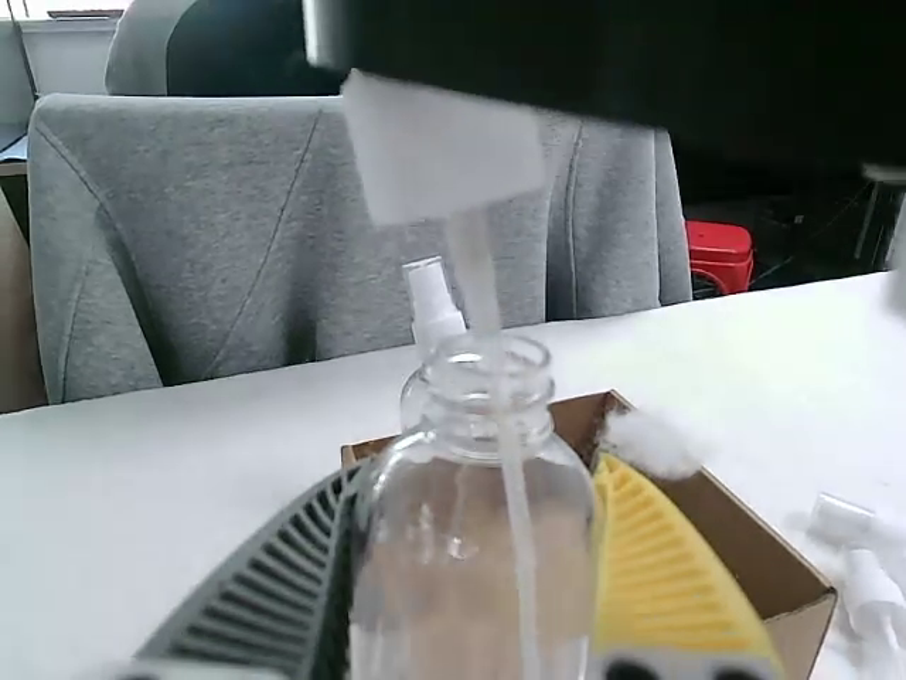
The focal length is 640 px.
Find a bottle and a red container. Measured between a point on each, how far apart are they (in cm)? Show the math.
Bottle: pixel (435, 598), depth ~ 10.4 cm
Red container: pixel (722, 258), depth ~ 148.2 cm
Difference across the image ~ 66.5 cm
Depth difference = 148.2 - 10.4 = 137.8 cm
Distance = sqrt(difference across the image**2 + depth difference**2) = sqrt(66.5**2 + 137.8**2) = 153.0 cm
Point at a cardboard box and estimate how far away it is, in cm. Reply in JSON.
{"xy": [794, 598], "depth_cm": 23.7}
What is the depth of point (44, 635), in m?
0.29
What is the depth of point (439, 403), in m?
0.11
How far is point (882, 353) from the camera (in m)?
0.49
